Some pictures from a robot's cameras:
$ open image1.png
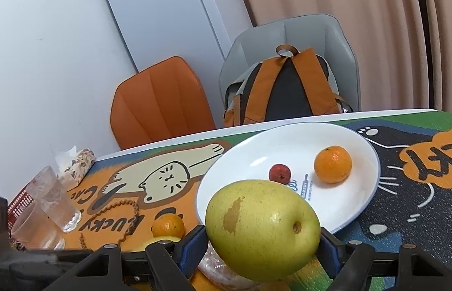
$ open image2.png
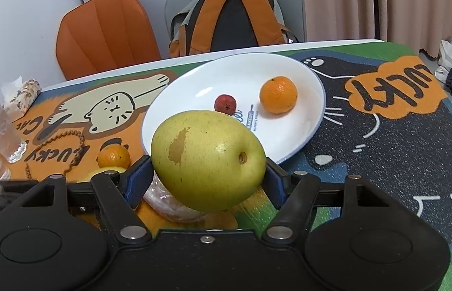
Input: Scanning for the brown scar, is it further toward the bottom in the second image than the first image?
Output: no
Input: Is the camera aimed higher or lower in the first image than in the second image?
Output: higher
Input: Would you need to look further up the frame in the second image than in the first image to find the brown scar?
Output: yes
